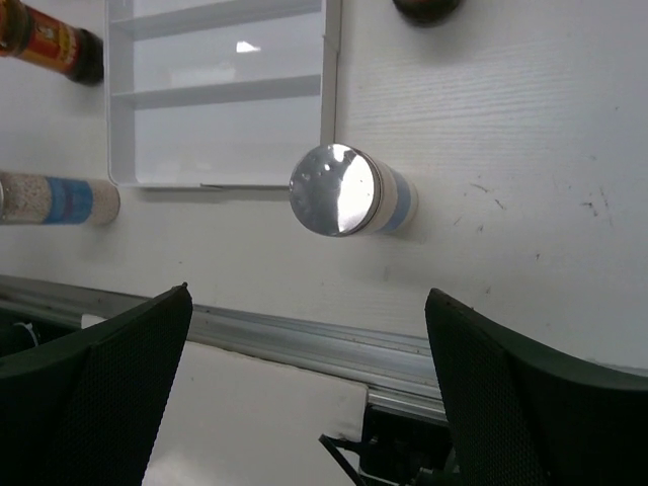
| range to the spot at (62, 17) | 528 millimetres |
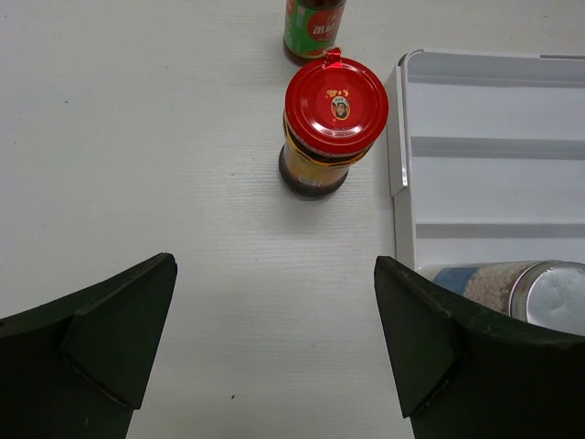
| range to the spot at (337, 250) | 343 millimetres |
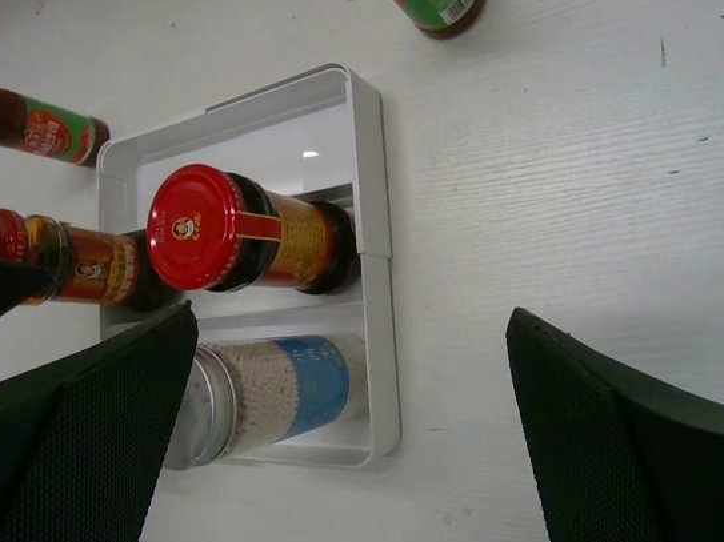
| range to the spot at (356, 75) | 352 millimetres |
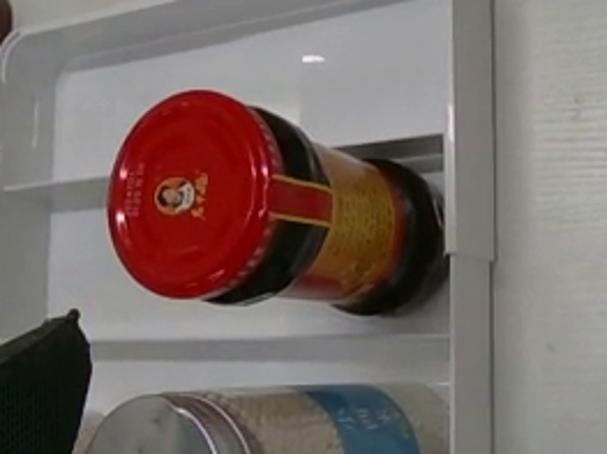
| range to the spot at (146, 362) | 466 millimetres |
